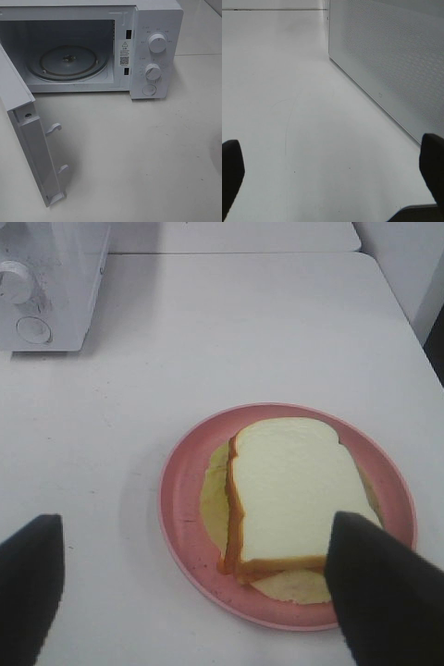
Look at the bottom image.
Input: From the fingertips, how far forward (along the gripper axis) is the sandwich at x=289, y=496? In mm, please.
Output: 210
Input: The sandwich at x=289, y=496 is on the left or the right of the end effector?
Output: right
